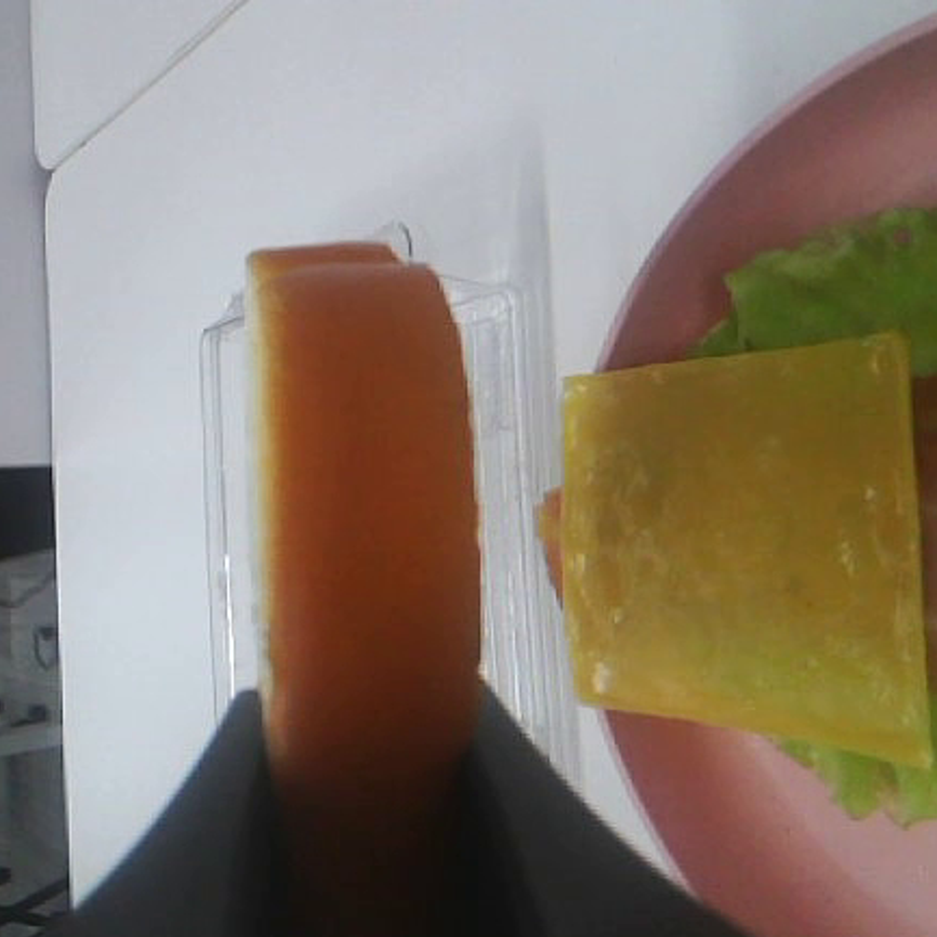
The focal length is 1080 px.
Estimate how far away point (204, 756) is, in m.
0.101
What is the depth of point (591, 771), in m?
0.318
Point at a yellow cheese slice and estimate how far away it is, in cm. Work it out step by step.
Location: (741, 550)
Opposite edges: (730, 357), (750, 729)
Apparent size = √((750 − 730)² + (729 − 357)²) = 373 px
Real size ≈ 7.7 cm
Distance from the camera = focal length × real size ÷ apparent size = 1080 × 7.7 ÷ 373 = 22.3 cm
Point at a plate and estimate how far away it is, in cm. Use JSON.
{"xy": [914, 918], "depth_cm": 23.0}
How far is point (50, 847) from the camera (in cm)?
310.9
